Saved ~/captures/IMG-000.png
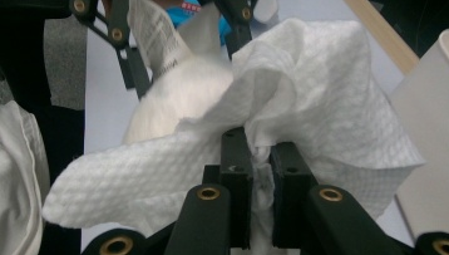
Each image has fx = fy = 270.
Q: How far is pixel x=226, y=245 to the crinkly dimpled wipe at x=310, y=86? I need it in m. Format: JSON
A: {"answer_m": 0.055}
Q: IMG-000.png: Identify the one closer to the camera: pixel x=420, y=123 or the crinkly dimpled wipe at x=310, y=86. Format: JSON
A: {"answer": "crinkly dimpled wipe at x=310, y=86"}
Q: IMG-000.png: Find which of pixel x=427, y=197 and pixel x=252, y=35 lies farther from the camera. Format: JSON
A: {"answer": "pixel x=252, y=35"}
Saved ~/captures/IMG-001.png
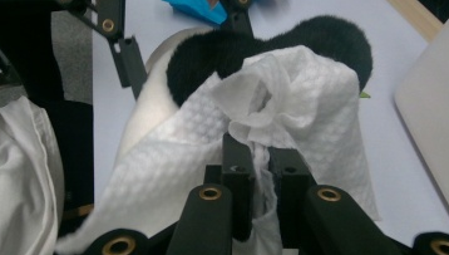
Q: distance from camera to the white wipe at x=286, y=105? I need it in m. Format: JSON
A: {"answer_m": 0.095}
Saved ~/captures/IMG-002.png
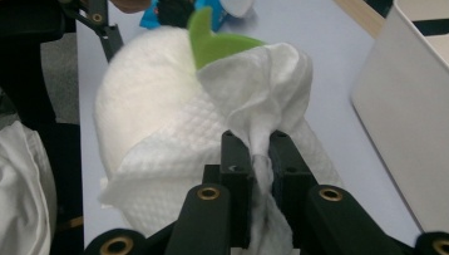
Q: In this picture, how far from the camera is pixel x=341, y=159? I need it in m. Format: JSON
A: {"answer_m": 0.339}
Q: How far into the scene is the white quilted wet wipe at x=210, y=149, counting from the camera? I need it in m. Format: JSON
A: {"answer_m": 0.107}
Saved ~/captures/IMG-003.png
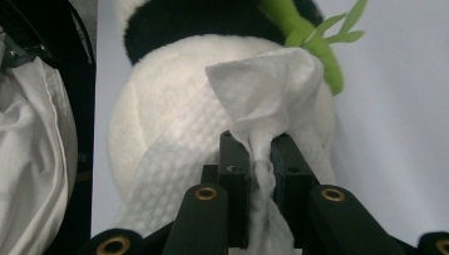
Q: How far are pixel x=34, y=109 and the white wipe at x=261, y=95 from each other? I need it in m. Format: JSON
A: {"answer_m": 0.332}
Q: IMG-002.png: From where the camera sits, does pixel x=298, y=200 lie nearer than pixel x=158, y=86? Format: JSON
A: {"answer": true}
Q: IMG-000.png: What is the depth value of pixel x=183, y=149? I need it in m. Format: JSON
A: {"answer_m": 0.096}
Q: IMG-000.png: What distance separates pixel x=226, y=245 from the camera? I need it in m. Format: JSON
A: {"answer_m": 0.053}
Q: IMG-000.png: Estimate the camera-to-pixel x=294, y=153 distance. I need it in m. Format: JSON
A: {"answer_m": 0.086}
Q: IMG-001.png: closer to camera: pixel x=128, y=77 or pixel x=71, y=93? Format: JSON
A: {"answer": "pixel x=128, y=77"}
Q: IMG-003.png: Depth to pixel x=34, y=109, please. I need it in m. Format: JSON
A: {"answer_m": 0.326}
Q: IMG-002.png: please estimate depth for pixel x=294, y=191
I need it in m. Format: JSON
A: {"answer_m": 0.076}
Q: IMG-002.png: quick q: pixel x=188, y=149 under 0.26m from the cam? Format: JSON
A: {"answer": true}
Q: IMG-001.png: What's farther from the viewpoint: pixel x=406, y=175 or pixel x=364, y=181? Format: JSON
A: {"answer": "pixel x=406, y=175"}
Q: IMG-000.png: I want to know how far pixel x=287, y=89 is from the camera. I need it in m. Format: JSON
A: {"answer_m": 0.085}
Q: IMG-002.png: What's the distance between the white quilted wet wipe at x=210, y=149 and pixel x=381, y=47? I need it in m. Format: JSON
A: {"answer_m": 0.292}
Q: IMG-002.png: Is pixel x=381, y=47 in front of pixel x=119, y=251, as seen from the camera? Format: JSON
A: {"answer": false}
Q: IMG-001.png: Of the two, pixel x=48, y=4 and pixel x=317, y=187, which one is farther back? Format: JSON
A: {"answer": "pixel x=48, y=4"}
